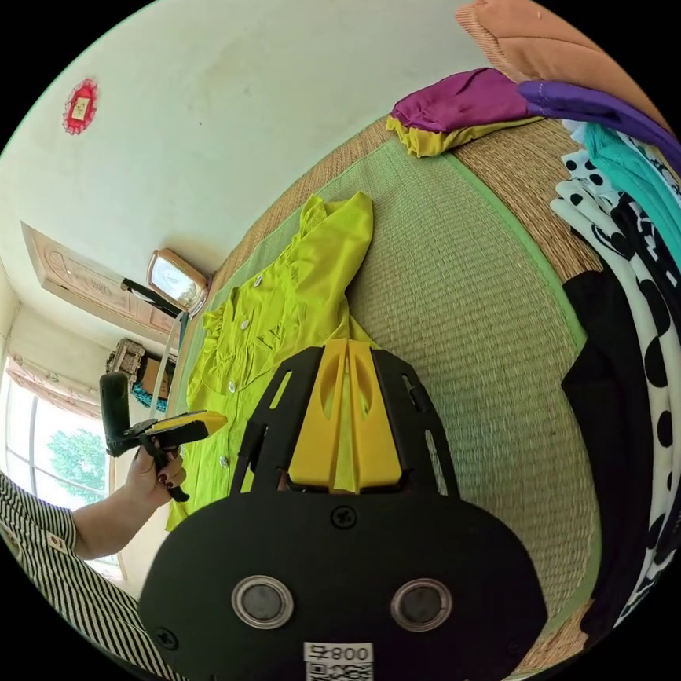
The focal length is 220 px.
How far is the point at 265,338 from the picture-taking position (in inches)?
11.69

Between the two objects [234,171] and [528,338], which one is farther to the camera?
[234,171]

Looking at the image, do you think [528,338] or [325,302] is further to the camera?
[325,302]

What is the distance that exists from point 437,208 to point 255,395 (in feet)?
0.96

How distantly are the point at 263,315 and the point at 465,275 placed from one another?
28.8cm

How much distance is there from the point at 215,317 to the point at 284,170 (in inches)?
18.53

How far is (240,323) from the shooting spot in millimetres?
395

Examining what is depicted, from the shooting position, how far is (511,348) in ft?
0.33

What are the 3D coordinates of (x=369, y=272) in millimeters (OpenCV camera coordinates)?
(27, -64, 203)

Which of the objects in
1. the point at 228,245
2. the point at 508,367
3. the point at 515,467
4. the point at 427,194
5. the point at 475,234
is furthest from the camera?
the point at 228,245

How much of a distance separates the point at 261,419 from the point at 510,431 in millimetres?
118

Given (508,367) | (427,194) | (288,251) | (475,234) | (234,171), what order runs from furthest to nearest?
1. (234,171)
2. (288,251)
3. (427,194)
4. (475,234)
5. (508,367)

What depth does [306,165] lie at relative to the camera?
0.52 m

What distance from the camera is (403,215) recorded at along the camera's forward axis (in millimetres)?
201

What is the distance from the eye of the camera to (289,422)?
0.07 meters

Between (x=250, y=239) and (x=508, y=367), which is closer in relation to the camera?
(x=508, y=367)

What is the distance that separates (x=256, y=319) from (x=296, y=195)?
375 millimetres

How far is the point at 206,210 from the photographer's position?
622mm

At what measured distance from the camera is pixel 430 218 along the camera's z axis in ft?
0.57

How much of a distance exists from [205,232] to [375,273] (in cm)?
83.7

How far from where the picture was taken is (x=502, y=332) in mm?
107

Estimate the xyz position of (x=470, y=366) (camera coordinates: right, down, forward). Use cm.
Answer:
(7.6, 1.5, 11.4)

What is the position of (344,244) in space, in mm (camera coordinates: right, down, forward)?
(4, -105, 229)
